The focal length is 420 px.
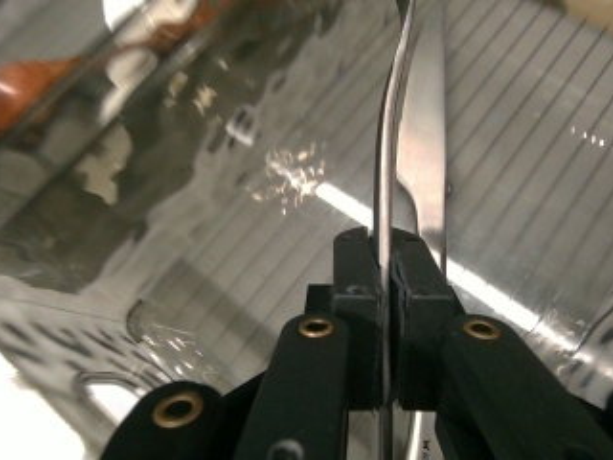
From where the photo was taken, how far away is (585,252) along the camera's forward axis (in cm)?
15.7

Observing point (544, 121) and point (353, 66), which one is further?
point (353, 66)

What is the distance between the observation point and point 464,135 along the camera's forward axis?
0.181 m

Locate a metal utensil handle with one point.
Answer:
[385, 192]

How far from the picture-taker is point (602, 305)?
5.90 inches

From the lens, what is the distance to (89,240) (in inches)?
6.71

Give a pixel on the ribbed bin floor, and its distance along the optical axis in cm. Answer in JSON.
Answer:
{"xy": [541, 181], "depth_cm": 16.9}

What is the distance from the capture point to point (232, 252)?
18.0cm

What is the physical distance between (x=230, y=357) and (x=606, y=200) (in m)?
0.165

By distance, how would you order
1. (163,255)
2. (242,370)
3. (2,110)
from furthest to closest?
(2,110) → (163,255) → (242,370)

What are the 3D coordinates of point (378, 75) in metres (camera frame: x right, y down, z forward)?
(0.034, -0.073, 0.196)

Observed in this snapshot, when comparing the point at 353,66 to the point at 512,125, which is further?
the point at 353,66

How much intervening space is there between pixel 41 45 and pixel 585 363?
0.994 ft

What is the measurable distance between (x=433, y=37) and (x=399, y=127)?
54 millimetres

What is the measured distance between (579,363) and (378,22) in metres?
0.174

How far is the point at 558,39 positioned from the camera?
0.189m

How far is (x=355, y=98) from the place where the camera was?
0.194m

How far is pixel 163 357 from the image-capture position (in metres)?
0.171

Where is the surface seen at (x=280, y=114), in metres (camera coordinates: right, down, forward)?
(-0.011, -0.053, 0.190)
